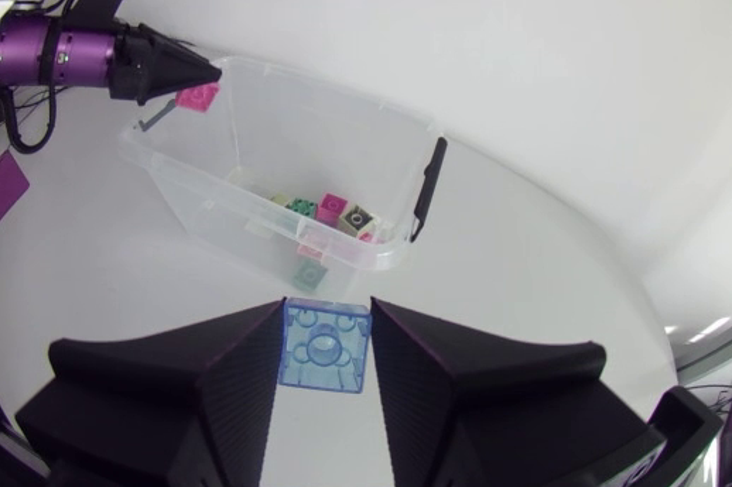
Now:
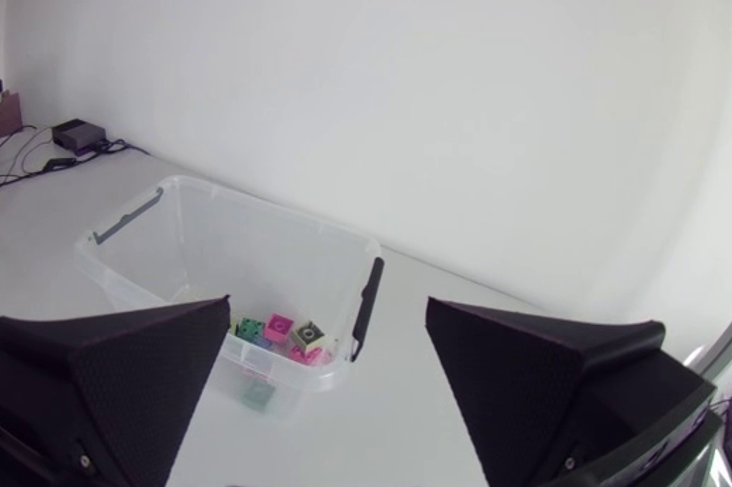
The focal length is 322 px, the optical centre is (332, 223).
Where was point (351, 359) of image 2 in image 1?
[410, 239]
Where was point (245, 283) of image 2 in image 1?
[298, 162]
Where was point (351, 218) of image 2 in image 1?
[408, 101]
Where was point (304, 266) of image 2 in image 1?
[361, 143]
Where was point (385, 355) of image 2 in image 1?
[437, 242]
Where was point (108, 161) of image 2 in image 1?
hidden
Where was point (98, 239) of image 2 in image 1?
[143, 126]
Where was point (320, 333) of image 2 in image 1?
[369, 218]
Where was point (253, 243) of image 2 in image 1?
[308, 120]
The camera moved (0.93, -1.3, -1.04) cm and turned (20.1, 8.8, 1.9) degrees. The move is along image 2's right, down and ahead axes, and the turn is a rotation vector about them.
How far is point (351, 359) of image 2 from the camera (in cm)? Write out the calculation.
In image 1: (410, 239)
Lens distortion: too large to triangulate
Depth ≈ 22.3 cm
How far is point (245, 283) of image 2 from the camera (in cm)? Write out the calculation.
In image 1: (298, 162)
Lens distortion: small
Corrected for the turn = (298, 162) rotated by (-20.1, -8.8, -1.9) degrees = (246, 278)
Shift in y = 278 − 283 = -5 px, too small to triangulate
Depth ≈ 42.3 cm
